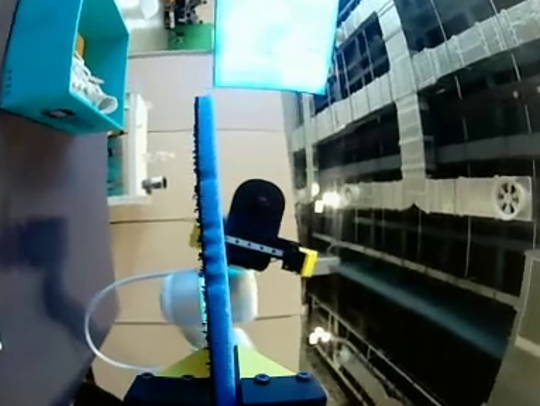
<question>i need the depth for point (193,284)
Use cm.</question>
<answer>49.6 centimeters</answer>
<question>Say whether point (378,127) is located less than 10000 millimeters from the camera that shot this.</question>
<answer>yes</answer>
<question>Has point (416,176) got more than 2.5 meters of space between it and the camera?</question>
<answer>yes</answer>
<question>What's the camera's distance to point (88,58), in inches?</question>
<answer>25.6 inches</answer>
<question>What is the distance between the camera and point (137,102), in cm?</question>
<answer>177.7 centimeters</answer>
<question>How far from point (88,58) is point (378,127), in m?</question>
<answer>5.972 meters</answer>
